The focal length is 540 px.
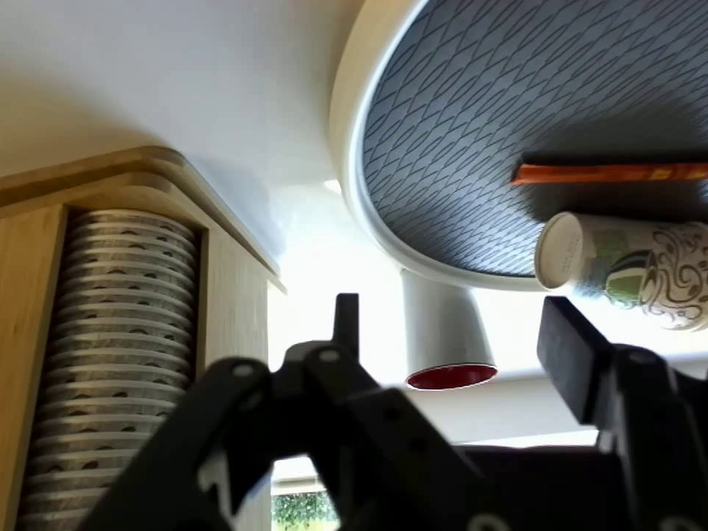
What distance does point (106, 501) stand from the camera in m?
0.081

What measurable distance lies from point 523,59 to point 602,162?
0.123 metres

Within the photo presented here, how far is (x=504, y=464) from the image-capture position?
9.2cm

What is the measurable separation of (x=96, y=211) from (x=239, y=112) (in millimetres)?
110

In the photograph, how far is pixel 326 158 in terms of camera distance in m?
0.365

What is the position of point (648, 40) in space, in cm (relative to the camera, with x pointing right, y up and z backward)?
(14.7, 11.2, -27.2)

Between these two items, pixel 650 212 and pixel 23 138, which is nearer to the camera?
pixel 23 138

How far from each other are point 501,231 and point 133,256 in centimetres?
27.5

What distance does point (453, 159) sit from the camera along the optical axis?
0.344 metres

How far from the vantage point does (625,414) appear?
0.095 meters

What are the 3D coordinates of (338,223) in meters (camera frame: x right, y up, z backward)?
(-0.013, 0.034, -0.439)

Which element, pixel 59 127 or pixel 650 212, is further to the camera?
pixel 650 212

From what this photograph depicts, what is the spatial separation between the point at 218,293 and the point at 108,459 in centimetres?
12.3

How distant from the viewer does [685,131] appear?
0.339 m

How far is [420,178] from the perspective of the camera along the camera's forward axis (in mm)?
359

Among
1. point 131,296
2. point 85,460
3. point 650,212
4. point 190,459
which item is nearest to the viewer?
point 190,459

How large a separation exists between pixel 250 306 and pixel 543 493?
339 mm

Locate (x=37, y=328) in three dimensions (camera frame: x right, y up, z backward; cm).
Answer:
(-16.9, -3.4, -28.9)

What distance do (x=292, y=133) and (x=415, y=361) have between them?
24.8 centimetres

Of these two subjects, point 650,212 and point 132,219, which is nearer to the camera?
point 132,219

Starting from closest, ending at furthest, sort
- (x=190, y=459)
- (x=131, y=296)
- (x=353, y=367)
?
1. (x=190, y=459)
2. (x=353, y=367)
3. (x=131, y=296)

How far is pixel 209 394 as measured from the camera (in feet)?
0.352

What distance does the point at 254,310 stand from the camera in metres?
0.411
